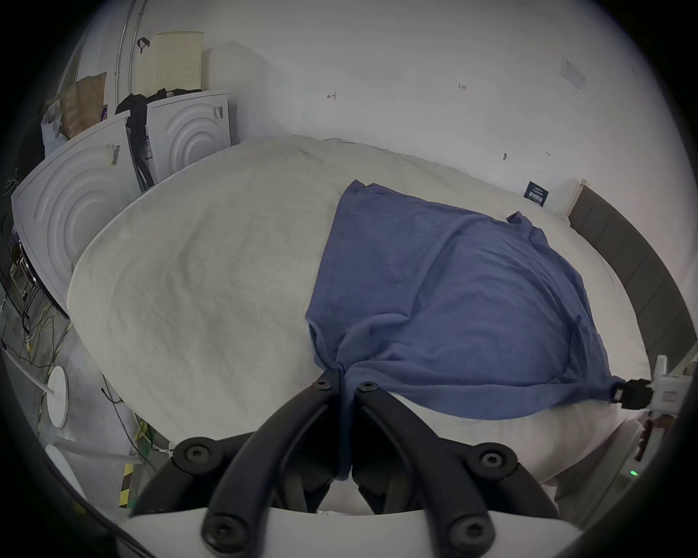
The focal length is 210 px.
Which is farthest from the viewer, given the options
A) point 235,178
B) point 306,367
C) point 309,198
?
point 235,178

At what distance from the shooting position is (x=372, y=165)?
619 millimetres

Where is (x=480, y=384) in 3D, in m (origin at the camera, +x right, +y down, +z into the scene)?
(0.135, 0.108, 0.169)

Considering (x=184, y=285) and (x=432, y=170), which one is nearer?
(x=184, y=285)

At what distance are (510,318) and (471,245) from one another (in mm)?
160

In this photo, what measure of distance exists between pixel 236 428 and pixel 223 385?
42 millimetres

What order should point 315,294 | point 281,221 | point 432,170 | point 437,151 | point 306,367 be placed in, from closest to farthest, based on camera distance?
1. point 306,367
2. point 315,294
3. point 281,221
4. point 432,170
5. point 437,151

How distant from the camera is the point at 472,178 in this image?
0.815 meters

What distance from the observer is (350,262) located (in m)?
0.270

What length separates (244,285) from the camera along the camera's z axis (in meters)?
0.233

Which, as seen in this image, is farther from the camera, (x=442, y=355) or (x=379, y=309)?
(x=379, y=309)

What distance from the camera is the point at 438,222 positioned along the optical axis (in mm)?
361

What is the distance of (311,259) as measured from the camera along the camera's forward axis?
27.5 centimetres

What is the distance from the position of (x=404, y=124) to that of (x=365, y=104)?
22.4 cm

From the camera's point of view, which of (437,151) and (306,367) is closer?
(306,367)

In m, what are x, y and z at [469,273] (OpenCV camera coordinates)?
(0.184, -0.011, 0.282)

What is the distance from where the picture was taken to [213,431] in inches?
4.81

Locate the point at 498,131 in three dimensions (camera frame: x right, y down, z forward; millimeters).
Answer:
(785, -784, 709)

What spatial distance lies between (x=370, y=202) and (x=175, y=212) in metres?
0.424

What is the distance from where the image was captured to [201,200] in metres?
0.370

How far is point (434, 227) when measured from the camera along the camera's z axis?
348 mm

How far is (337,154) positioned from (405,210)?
18.87 inches

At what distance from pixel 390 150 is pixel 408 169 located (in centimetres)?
42.9
